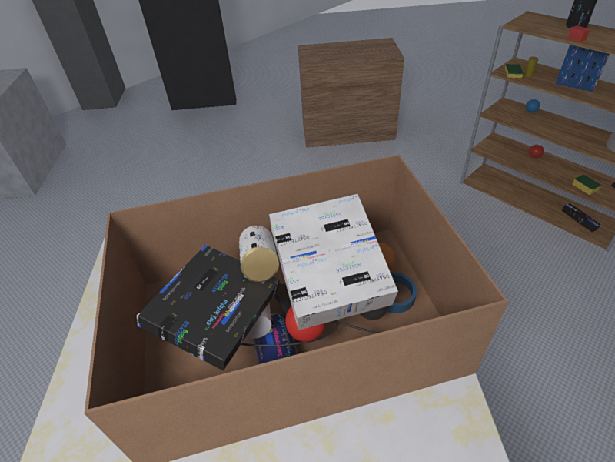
Along the camera's viewing axis, the box @ (331, 261) is 27.6 in out.
The distance between the lens and the can @ (257, 254) is 28.5 in.
Comparing the spot at pixel (285, 252) and the spot at pixel (433, 182), the more distant object is the spot at pixel (433, 182).
